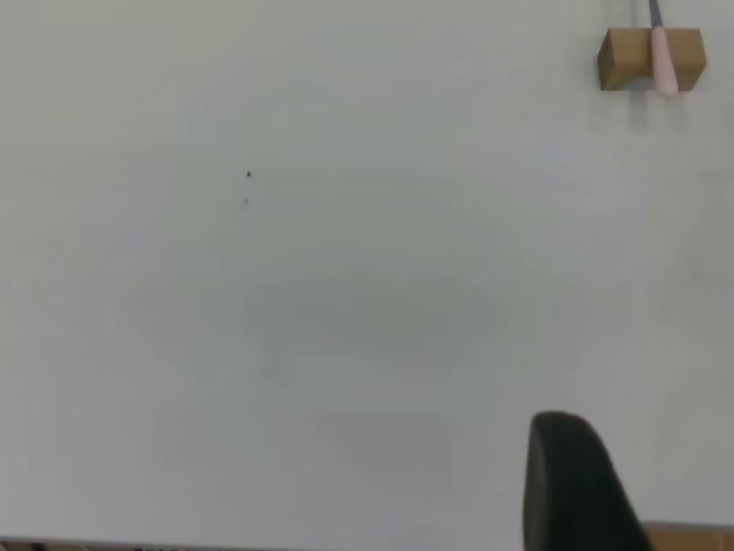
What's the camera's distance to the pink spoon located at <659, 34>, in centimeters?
55.2 centimetres

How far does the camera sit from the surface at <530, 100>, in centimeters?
57.4 centimetres

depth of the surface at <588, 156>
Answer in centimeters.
55.5 centimetres

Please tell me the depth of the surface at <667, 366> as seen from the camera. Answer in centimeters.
49.1 centimetres

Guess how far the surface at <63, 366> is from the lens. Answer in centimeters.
49.1 centimetres

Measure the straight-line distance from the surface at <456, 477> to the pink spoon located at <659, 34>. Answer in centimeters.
31.2 centimetres

